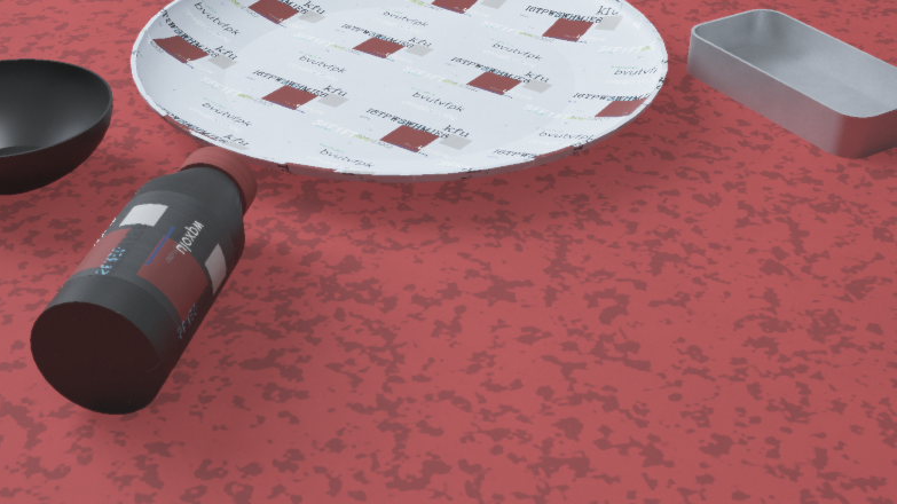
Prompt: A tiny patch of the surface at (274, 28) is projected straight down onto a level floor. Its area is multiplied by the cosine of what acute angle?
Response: Roughly 6 degrees.

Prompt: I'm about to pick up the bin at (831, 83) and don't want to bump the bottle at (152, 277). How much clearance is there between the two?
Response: Roughly 24.1 cm.

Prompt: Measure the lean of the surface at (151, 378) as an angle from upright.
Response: Roughly 0 degrees.

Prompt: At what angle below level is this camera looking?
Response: Roughly 33 degrees.

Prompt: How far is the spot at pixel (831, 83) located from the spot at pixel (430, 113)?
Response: Roughly 19.4 cm.

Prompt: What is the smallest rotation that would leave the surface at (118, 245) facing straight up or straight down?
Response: Roughly 9 degrees.

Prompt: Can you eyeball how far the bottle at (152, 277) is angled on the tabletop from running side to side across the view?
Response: Roughly 78 degrees.

